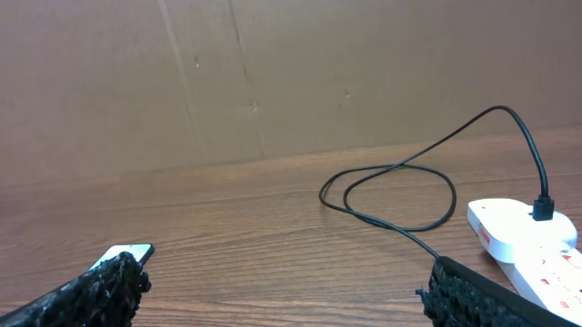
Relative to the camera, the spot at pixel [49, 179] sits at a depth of 30.7 inches.
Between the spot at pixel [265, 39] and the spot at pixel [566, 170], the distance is 20.3 inches.
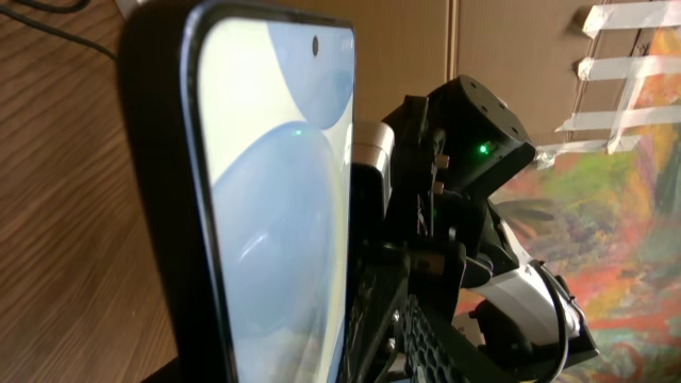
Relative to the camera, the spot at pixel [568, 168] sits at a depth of 38.6 inches.
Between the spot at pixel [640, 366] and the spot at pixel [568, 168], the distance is 56.2 inches.
